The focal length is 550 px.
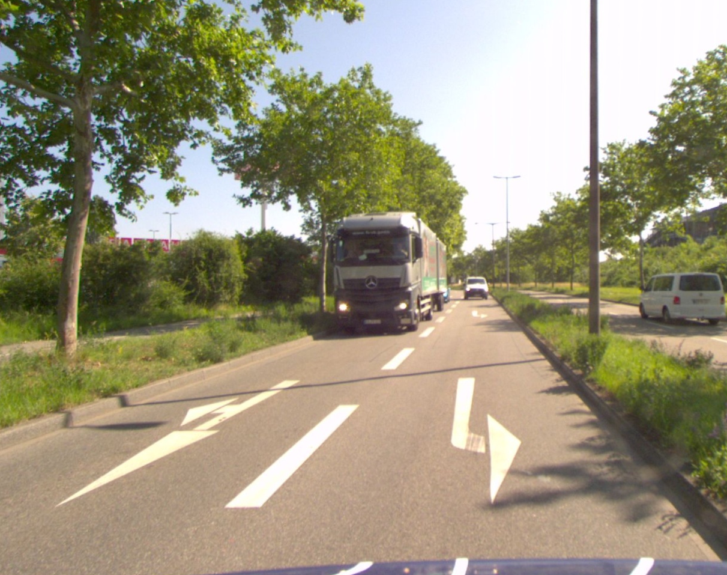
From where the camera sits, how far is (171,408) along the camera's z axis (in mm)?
8265

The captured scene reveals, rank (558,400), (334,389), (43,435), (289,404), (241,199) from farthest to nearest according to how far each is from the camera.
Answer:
(241,199) → (334,389) → (289,404) → (558,400) → (43,435)

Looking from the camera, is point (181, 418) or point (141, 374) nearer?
point (181, 418)

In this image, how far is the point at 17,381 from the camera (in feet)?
29.4

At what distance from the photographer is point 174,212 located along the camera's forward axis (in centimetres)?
1296

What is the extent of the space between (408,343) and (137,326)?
11.8m

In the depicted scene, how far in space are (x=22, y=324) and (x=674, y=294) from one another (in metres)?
21.2

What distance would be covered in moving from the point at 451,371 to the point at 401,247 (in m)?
8.06

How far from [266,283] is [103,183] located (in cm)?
2521

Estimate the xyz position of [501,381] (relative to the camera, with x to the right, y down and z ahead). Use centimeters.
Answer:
(234, 157, 879)

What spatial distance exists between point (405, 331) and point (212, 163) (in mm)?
10477

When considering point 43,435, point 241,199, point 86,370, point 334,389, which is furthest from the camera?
point 241,199

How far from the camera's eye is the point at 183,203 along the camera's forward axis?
12.7 m

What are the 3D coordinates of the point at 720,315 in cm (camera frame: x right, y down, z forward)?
(1169, 92, 1606)

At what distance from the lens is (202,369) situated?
1074cm

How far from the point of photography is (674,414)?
423 centimetres

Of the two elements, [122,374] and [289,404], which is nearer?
[289,404]

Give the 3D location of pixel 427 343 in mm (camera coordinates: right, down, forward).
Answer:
(1855, 1524, 14674)

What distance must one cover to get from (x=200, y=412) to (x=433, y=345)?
7589mm

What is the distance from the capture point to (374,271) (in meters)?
16.6

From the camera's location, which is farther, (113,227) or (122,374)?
(113,227)

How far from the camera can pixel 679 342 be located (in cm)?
1350

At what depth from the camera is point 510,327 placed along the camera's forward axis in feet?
61.3
